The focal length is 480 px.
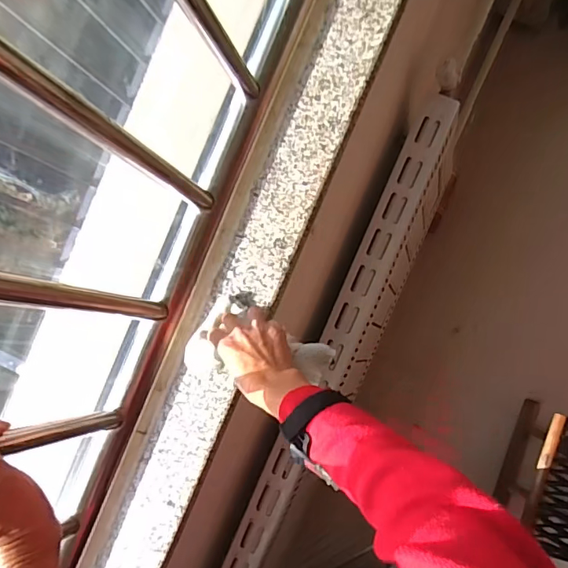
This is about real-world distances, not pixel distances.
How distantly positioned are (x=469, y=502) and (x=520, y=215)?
1.247 meters

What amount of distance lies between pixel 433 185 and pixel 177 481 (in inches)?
25.08

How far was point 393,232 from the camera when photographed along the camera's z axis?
0.798 meters

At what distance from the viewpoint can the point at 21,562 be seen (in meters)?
0.347

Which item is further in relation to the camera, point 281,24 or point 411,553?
point 281,24

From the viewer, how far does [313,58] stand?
0.650 metres

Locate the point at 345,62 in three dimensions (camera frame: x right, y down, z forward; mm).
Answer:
(85, -274, 636)

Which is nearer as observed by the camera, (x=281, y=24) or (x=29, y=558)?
(x=29, y=558)

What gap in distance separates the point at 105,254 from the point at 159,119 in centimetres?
21.0

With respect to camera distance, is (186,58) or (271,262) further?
(186,58)

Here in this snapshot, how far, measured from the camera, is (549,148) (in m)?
1.289

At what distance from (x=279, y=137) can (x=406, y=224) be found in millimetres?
281

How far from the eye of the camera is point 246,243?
0.641m

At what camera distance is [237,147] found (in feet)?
1.776

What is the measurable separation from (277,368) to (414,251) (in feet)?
1.954

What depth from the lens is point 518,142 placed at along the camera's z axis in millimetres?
1330

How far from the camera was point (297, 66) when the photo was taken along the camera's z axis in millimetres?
653

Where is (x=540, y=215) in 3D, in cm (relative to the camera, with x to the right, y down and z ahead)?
(74.8, -19.8, 130.7)

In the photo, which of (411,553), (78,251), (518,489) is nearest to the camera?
(411,553)

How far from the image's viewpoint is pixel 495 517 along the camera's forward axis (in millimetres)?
277

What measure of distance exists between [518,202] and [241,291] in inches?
41.65

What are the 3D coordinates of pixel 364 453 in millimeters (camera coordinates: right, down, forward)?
(65, 136, 362)

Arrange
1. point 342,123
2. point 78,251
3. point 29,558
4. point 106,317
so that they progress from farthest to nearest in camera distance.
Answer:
point 106,317 → point 78,251 → point 342,123 → point 29,558
